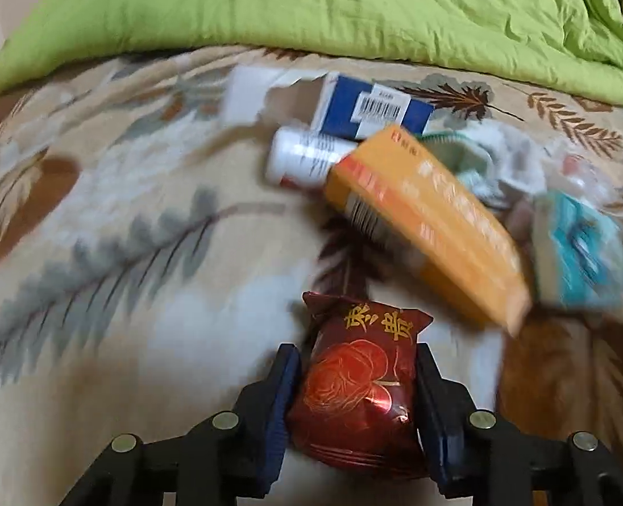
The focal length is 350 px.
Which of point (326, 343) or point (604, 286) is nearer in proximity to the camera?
point (326, 343)

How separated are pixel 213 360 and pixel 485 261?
120 mm

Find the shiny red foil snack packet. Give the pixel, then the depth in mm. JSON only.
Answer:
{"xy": [357, 391], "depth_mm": 91}

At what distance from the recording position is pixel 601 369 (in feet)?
0.41

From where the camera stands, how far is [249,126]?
0.21m

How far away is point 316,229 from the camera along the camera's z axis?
0.578 feet

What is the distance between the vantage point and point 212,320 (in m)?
0.14

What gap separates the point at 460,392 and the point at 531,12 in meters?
0.63

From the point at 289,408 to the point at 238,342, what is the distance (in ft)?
0.15

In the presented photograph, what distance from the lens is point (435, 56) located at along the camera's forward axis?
0.36 metres

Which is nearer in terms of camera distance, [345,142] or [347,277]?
[347,277]

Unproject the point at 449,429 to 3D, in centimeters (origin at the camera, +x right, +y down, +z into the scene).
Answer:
(3.2, 4.2, 7.1)

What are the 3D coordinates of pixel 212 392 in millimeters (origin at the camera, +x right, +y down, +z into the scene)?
(-38, 52, 122)

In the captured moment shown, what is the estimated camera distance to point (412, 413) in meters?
0.09

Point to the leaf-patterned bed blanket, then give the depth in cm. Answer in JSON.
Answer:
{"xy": [73, 283], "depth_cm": 15.3}

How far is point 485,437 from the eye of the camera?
65 mm

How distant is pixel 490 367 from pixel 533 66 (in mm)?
441

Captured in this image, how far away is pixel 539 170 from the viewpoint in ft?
0.60
